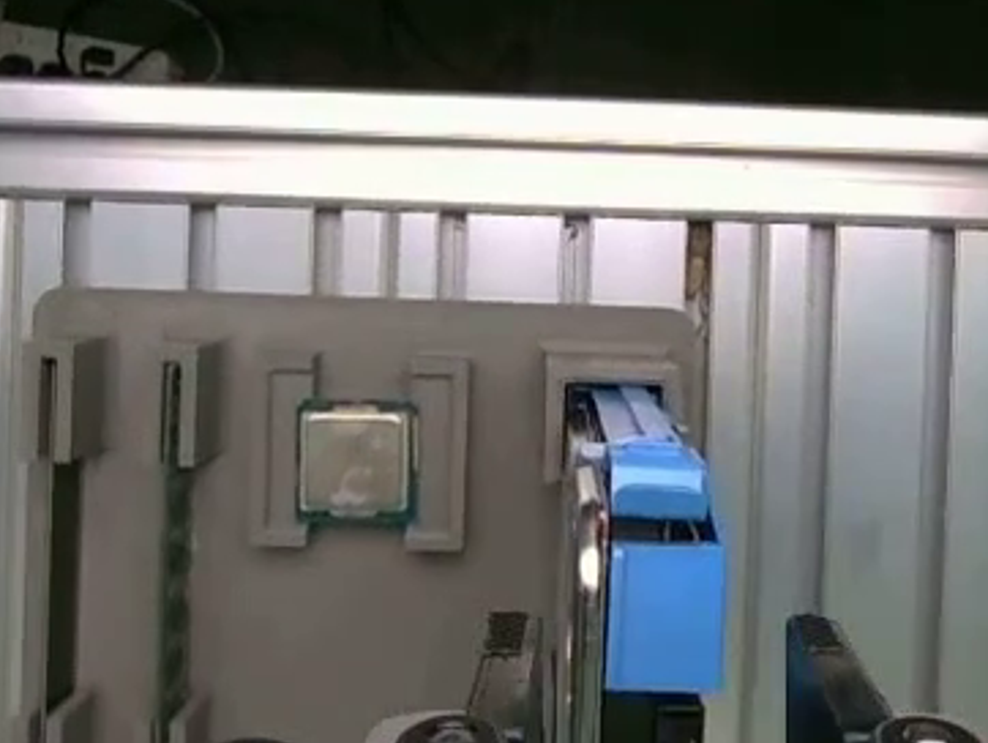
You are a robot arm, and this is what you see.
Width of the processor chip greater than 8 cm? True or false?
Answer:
False.
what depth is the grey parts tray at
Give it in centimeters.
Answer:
33.4
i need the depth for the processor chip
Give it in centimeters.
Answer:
32.4
